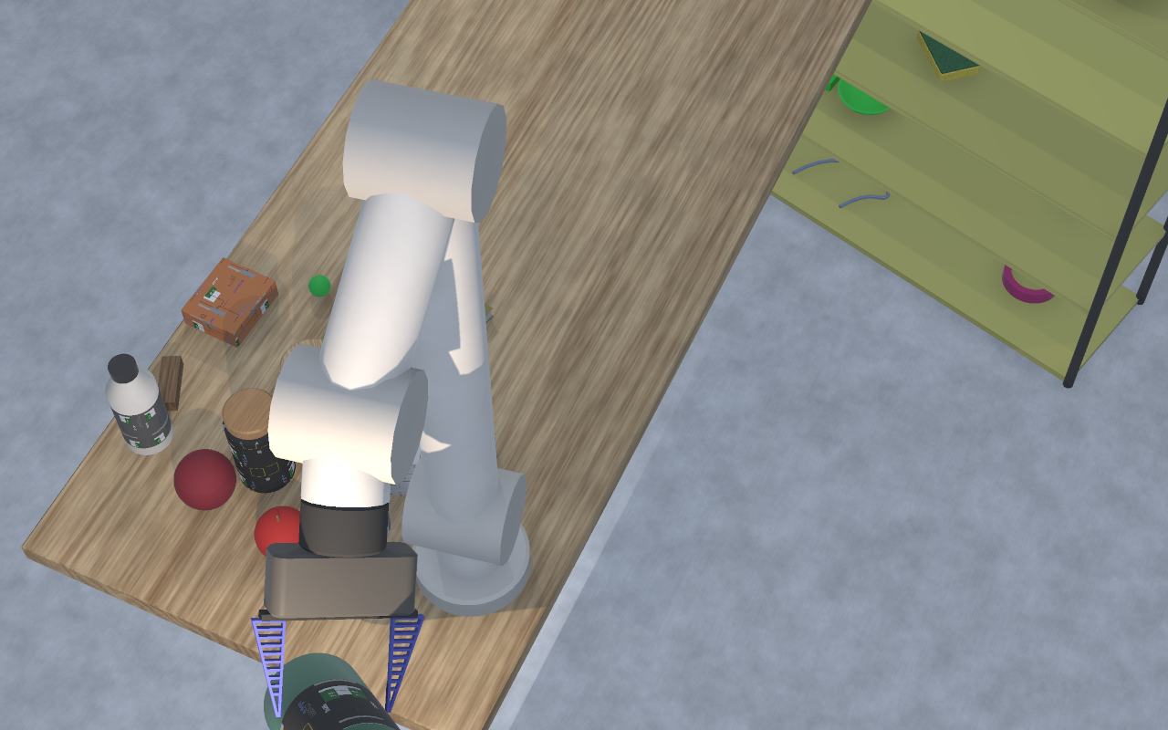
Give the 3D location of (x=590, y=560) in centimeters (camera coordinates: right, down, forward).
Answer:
(1.1, 30.7, 291.2)

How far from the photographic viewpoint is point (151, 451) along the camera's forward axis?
2.064 m

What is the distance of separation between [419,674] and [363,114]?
72.0 centimetres

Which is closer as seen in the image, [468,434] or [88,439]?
[468,434]

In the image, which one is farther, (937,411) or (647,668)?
(937,411)

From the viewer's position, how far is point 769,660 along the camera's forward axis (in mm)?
2814

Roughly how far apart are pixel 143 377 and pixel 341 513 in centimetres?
58.9

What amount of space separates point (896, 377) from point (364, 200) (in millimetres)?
1789

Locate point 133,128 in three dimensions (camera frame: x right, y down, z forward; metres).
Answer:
(-0.831, -0.437, 3.421)

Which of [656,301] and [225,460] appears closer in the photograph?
[225,460]

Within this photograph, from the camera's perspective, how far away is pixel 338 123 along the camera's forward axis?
2335 mm

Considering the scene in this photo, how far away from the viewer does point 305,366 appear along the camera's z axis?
147.7 centimetres

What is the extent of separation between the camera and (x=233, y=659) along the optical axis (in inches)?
111.33

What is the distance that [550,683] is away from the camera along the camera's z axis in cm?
279.9

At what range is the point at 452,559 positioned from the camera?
190.7 centimetres

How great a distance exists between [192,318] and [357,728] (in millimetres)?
852

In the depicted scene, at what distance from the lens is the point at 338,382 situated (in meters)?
1.465
